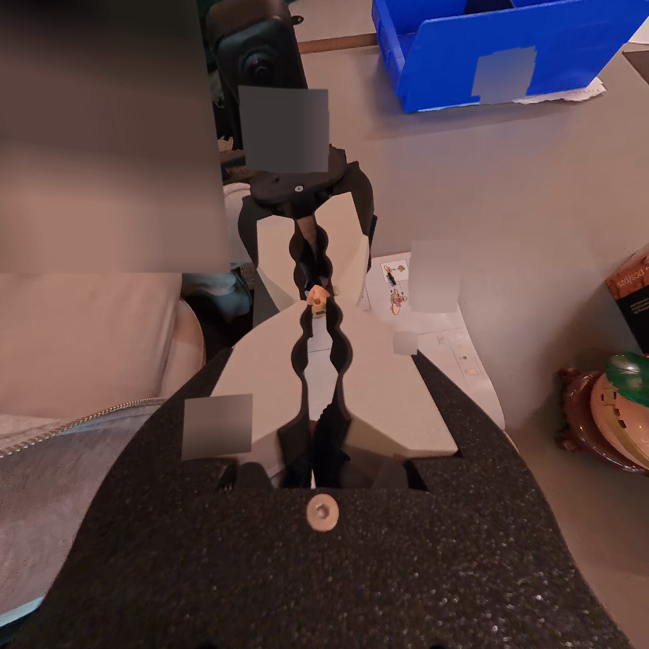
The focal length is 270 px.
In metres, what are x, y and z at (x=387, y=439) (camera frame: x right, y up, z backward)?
(0.015, -0.028, -0.066)

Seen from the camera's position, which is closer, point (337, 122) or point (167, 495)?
point (167, 495)

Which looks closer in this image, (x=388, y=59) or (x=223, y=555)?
(x=223, y=555)

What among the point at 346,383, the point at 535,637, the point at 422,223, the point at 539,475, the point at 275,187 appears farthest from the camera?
the point at 422,223

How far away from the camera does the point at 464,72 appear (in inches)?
13.79

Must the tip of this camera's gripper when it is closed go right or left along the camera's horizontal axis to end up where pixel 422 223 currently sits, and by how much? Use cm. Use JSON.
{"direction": "right", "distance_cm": 11.9}

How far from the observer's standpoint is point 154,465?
0.060 metres

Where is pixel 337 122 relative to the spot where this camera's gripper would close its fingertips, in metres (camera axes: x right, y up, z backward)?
(0.021, 0.289, -0.260)

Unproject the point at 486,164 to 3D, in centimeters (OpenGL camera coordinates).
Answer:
(21.0, 20.8, -35.4)

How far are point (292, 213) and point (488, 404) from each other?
0.233 meters

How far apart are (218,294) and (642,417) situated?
16.29 inches

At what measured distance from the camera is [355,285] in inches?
5.85

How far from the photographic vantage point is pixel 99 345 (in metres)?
0.197

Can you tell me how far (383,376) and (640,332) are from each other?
327 mm

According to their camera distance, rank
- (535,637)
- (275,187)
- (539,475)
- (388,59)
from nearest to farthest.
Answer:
(535,637) → (275,187) → (539,475) → (388,59)

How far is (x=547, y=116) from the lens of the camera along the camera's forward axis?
1.241 feet

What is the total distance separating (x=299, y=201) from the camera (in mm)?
191

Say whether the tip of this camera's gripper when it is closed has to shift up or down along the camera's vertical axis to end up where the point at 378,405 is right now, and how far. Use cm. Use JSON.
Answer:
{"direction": "down", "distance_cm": 3.3}

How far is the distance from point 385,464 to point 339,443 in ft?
0.564

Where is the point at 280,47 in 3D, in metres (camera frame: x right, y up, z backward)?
(-0.023, 0.145, -0.142)

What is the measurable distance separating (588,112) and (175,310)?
597 millimetres

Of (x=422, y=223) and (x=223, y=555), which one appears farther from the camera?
(x=422, y=223)

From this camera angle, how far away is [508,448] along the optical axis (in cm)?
6.4

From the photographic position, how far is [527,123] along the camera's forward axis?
376 mm

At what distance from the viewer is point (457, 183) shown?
1.137 feet

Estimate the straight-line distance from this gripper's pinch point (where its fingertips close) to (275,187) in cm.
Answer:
10.5

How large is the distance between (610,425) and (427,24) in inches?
16.52
